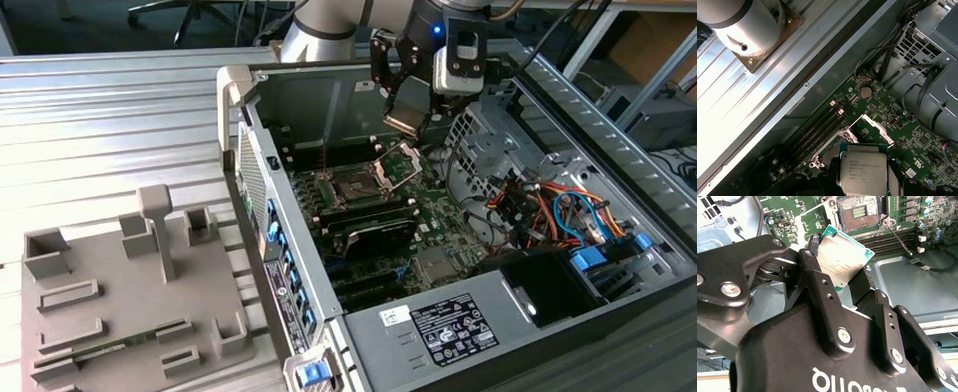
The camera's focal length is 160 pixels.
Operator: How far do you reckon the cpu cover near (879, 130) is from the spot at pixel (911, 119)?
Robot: I get 5.4 cm.
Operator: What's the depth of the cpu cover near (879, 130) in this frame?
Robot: Approximately 27.6 cm.
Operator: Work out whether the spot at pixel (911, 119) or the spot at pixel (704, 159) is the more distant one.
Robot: It would be the spot at pixel (704, 159).
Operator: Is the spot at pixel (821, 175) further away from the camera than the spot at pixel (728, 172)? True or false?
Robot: False
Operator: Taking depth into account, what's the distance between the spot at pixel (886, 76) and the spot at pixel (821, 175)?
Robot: My estimate is 23.9 cm.
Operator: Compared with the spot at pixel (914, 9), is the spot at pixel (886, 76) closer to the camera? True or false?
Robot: False
